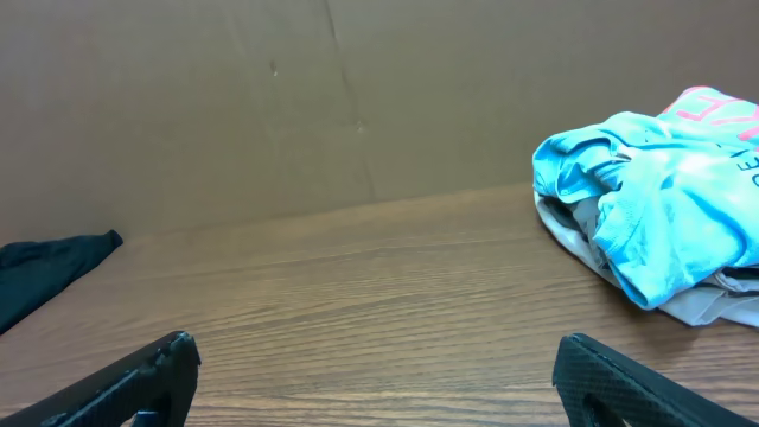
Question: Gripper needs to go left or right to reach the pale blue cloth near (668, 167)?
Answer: Right.

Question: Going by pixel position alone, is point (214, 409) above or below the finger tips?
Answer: Below.

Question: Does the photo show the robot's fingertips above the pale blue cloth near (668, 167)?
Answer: No.

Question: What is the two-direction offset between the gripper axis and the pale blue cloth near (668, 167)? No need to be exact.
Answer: Right: 23 centimeters and down: 2 centimeters.

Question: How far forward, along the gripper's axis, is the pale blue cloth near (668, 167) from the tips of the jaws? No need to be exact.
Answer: 22 centimeters.

